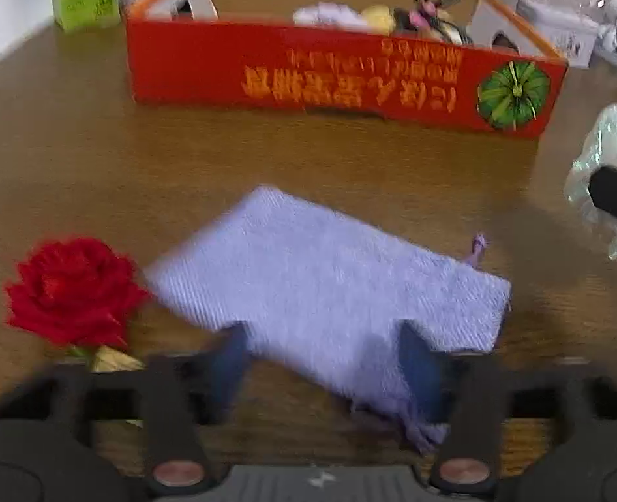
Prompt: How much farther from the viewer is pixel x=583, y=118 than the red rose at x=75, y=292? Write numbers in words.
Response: Two hundred thirty-one millimetres.

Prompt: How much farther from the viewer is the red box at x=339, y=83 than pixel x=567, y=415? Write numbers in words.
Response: Two hundred fifty-two millimetres.

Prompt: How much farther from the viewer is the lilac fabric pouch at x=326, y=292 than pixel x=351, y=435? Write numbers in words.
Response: Forty-four millimetres.

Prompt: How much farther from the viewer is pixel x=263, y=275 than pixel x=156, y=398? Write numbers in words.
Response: One hundred thirty-three millimetres.

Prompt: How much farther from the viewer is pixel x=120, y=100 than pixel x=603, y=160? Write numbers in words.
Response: One hundred seventy millimetres.

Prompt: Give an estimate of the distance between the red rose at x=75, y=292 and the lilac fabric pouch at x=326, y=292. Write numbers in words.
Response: One hundred five millimetres.

